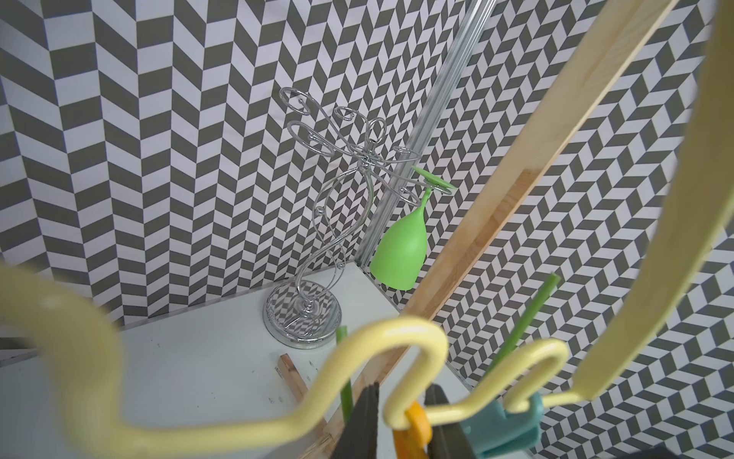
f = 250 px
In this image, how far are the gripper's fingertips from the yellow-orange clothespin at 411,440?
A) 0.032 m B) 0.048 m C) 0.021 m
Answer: C
